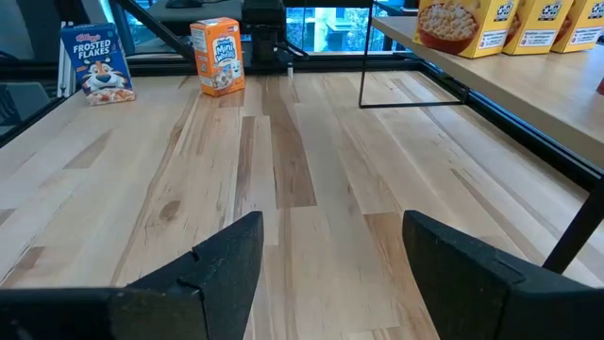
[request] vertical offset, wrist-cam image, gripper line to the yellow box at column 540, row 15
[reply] up by 0.089 meters
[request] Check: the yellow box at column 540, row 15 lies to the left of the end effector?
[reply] no
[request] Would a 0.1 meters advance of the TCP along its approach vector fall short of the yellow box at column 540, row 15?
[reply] yes
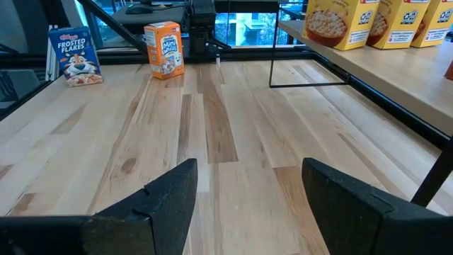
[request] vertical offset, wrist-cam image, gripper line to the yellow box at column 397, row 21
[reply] up by 0.078 meters
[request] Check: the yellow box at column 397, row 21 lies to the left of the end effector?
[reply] no
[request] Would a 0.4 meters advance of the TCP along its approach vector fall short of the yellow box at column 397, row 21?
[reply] no
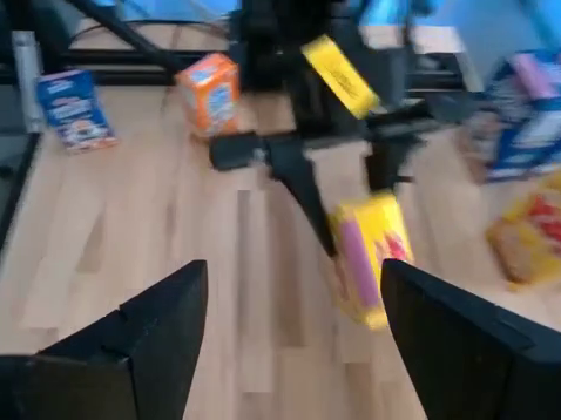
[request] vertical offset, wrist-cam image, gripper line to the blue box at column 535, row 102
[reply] up by 0.027 meters
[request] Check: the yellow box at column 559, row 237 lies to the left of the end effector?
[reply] no
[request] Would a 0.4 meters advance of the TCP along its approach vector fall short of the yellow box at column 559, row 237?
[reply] no
